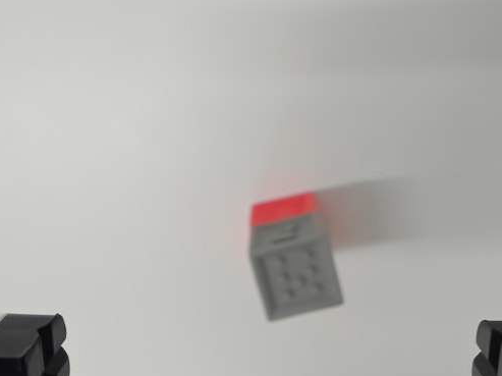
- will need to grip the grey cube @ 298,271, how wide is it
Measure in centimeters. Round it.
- About 5 cm.
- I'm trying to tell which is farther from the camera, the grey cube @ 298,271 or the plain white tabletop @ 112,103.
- The plain white tabletop, by depth.
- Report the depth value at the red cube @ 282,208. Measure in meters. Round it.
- Estimated at 0.42 m.
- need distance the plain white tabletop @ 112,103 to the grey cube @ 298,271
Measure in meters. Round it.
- Estimated: 0.21 m.
